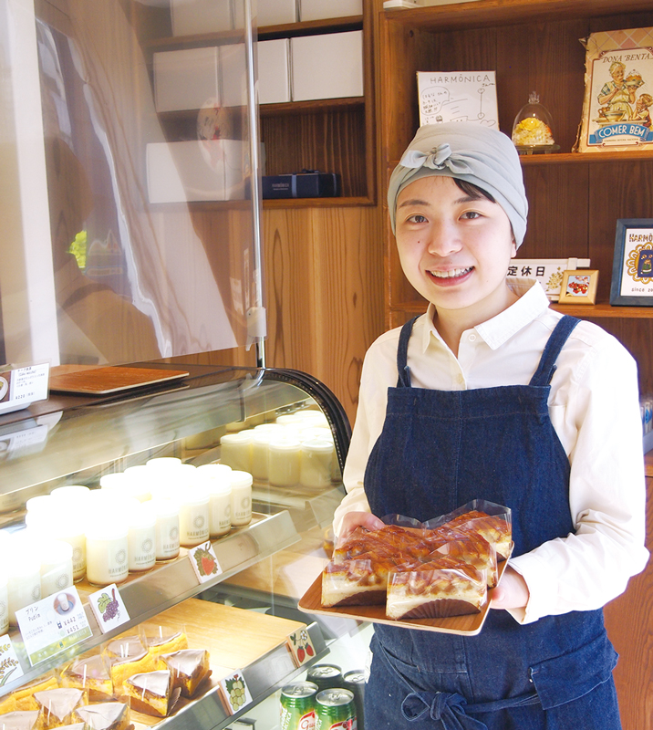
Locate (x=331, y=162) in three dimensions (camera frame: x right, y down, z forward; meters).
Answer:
(0.02, -0.86, 3.22)

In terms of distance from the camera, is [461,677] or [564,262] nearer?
[461,677]

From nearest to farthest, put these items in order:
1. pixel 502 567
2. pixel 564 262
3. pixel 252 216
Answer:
pixel 502 567 → pixel 252 216 → pixel 564 262

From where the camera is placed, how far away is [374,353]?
1.46 metres

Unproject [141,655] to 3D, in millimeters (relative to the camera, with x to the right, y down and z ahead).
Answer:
(-354, 557, 1454)

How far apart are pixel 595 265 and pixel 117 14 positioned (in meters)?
1.97

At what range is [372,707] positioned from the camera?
1.39m

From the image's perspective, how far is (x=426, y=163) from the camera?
1.25 m

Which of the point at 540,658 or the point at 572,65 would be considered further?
the point at 572,65

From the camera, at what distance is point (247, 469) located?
5.33 ft

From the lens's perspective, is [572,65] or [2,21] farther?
[572,65]

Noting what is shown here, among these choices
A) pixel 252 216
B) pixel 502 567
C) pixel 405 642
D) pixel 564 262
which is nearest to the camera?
pixel 502 567

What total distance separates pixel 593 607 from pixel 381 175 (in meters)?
1.98

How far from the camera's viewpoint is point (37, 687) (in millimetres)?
1296

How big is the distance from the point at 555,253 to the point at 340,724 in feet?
6.07

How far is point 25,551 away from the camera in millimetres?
1202

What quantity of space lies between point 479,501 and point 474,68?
2125 millimetres

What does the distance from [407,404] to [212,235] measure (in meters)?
0.58

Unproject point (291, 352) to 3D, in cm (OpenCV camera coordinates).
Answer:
(-15, -5, 329)

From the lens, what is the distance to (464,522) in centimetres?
114

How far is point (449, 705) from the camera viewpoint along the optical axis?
1.22 metres

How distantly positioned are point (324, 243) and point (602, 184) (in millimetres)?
1089

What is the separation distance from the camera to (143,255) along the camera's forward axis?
1429 mm
